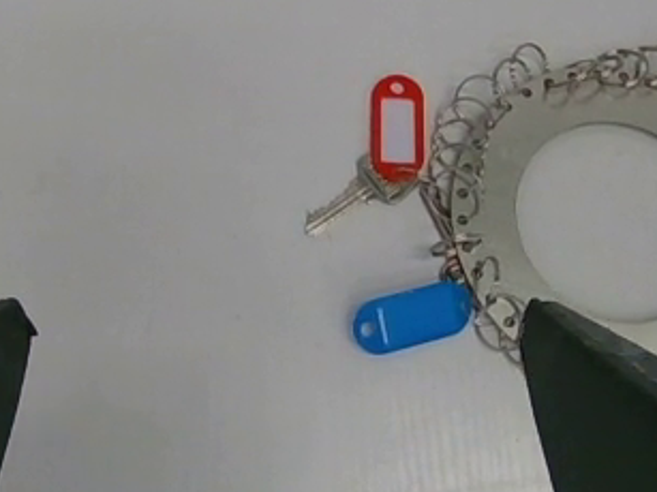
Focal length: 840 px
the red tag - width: 2.2cm
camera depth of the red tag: 35.5cm
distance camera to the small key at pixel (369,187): 34.4cm
